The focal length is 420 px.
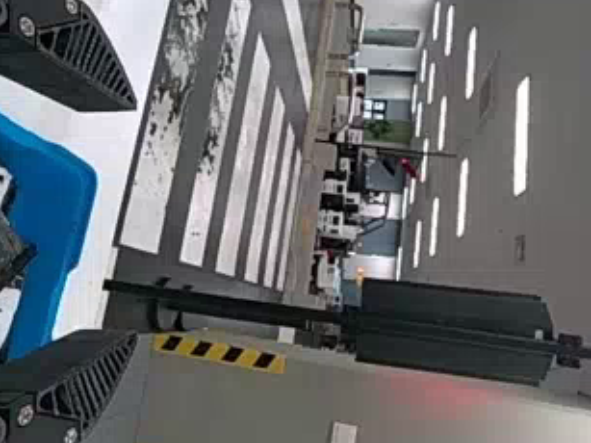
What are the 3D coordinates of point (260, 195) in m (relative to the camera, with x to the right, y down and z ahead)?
(-0.382, -0.286, 4.579)

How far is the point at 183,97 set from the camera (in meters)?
2.48

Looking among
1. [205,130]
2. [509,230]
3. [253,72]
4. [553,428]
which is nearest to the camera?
[553,428]

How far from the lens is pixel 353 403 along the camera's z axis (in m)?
2.25

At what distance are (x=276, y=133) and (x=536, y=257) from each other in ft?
9.73

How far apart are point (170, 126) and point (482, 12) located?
21.790ft

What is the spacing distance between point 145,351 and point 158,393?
0.26m

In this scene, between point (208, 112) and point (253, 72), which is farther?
point (253, 72)

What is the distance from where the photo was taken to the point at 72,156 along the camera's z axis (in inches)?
17.59

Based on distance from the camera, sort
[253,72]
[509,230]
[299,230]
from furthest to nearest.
[299,230] > [509,230] > [253,72]

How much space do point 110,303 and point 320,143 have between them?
5811mm

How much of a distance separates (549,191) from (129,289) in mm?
3595

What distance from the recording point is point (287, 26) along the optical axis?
4871 mm

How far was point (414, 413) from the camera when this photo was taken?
86.56 inches

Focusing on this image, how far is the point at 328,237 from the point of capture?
10.11 metres

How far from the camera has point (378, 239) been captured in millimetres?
11568

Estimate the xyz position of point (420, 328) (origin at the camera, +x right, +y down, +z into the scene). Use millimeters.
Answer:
(469, 401, 1582)

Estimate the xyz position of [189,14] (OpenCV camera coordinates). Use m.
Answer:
(-0.626, -1.225, 2.434)

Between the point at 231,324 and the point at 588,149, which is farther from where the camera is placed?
the point at 231,324

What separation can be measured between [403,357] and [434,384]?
28.33 inches

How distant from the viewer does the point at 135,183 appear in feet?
6.80

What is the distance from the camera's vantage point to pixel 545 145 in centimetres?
391.3

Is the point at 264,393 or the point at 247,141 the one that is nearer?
the point at 264,393
